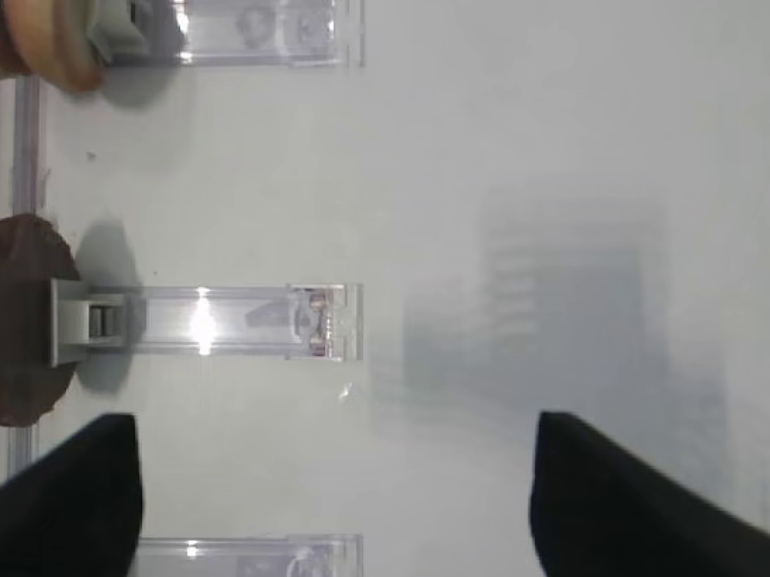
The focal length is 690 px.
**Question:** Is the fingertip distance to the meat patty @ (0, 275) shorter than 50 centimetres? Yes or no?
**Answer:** Yes

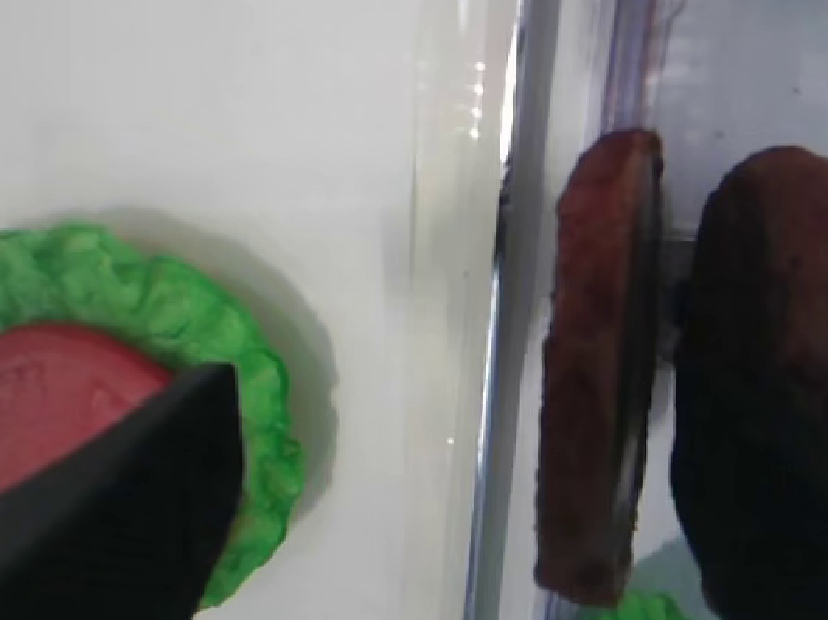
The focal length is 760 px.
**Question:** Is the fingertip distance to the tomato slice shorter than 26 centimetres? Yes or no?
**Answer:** Yes

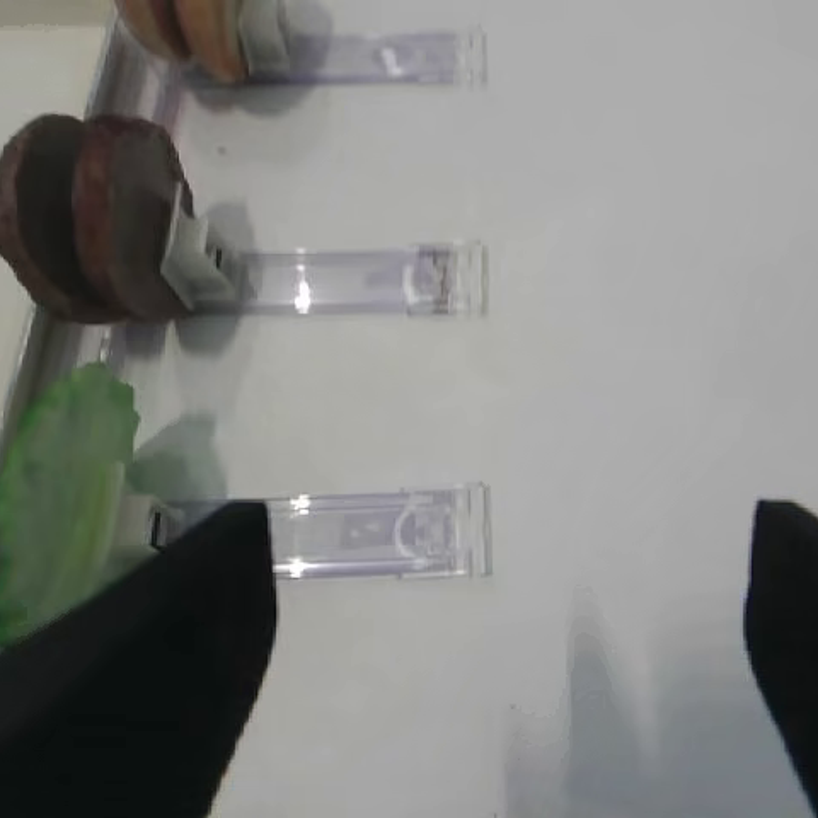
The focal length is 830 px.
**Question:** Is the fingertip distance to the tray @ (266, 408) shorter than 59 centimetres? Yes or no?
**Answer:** Yes

